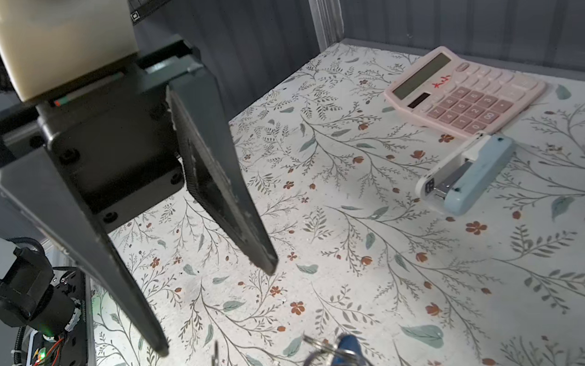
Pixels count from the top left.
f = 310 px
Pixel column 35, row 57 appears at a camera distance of 0.10 m.
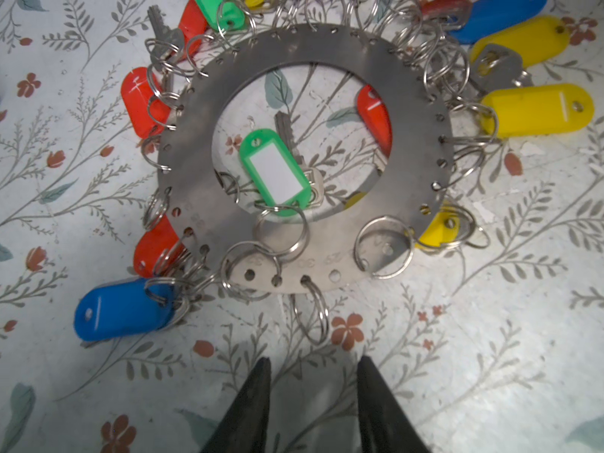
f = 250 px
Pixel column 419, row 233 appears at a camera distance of 0.10 m.
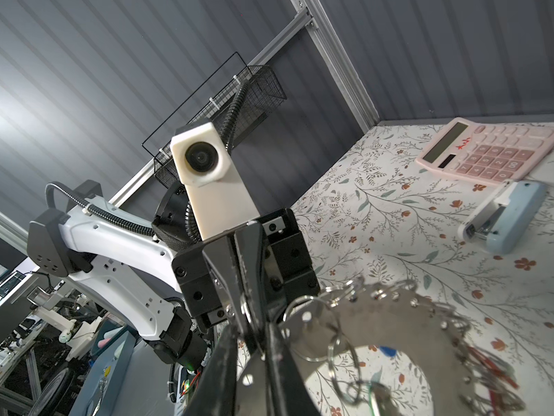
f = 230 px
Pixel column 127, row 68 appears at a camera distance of 0.57 m.
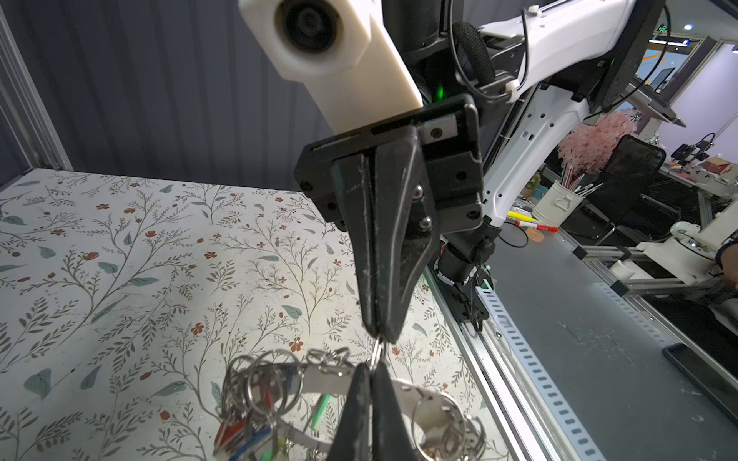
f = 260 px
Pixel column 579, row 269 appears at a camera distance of 0.67 m.
